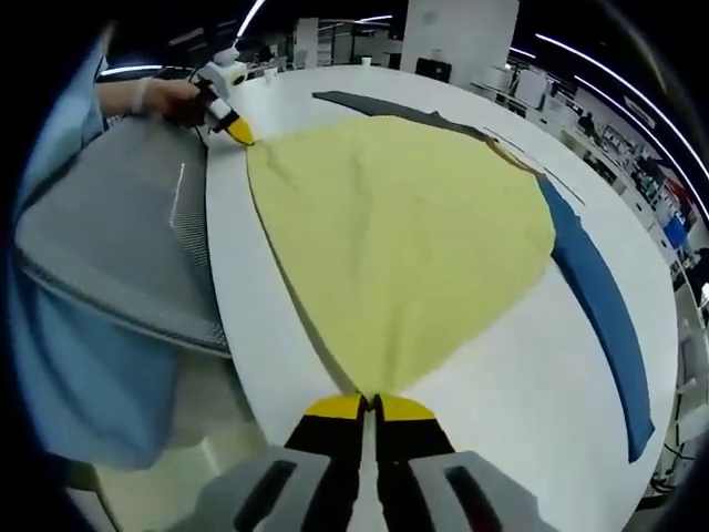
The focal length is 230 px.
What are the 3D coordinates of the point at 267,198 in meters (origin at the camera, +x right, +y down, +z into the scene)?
(-0.093, -0.079, 0.197)

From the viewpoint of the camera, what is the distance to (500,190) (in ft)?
0.769

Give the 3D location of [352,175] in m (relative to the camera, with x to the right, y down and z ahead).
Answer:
(-0.014, -0.110, 0.221)

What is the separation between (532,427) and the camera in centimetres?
10.3

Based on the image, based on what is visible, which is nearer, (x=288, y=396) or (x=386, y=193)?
(x=288, y=396)

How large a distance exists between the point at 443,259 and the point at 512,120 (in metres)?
0.834

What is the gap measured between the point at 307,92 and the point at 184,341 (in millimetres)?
677

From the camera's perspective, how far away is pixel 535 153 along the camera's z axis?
14.70 inches

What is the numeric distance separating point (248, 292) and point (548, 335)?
0.226m

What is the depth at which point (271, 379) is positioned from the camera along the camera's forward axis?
11.6 cm

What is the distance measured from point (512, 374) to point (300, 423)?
13.1cm

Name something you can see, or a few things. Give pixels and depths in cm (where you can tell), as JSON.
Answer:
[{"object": "grey strip", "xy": [389, 108], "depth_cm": 38.9}, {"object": "grey mesh chair", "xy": [111, 244]}, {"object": "garment", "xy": [400, 223], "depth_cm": 18.6}]

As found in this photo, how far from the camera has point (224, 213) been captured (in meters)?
0.186

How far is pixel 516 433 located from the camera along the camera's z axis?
10.2cm

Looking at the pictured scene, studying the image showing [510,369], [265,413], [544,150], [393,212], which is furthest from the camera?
[544,150]

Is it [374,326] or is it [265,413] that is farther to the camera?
[374,326]

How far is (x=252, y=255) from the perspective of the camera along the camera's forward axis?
161mm

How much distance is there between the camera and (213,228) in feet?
0.572
